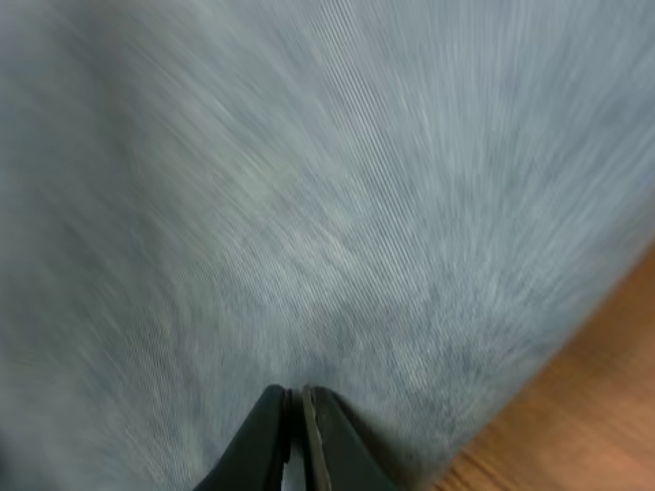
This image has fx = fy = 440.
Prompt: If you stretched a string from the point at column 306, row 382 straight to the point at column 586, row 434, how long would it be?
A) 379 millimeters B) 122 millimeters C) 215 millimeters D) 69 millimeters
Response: D)

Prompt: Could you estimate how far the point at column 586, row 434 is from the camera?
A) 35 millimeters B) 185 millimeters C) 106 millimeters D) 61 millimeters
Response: C)

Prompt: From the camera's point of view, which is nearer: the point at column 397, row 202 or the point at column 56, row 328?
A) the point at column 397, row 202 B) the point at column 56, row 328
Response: A)

